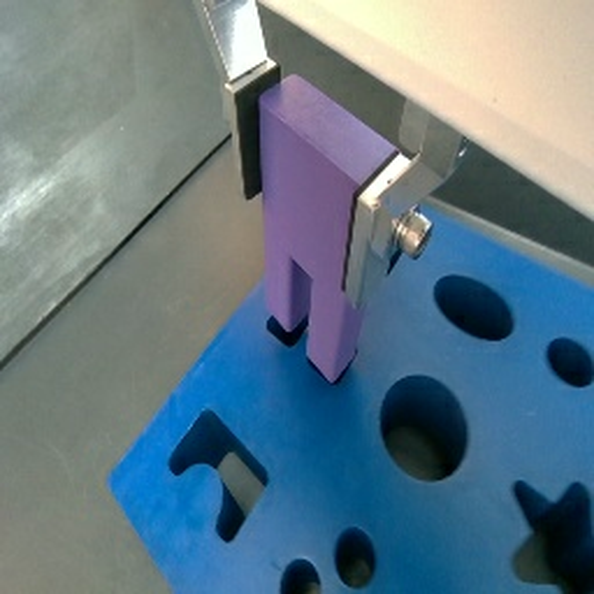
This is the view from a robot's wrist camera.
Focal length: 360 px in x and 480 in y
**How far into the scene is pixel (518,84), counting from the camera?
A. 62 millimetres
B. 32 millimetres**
A

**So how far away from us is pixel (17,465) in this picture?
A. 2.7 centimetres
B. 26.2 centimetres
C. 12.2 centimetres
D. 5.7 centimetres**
B

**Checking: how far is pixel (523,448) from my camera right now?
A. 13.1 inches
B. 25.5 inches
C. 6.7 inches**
C

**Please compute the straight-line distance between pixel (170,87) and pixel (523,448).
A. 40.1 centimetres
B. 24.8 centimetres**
A

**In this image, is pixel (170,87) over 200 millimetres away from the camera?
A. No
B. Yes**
B

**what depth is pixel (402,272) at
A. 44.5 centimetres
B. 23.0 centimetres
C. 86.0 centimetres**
B

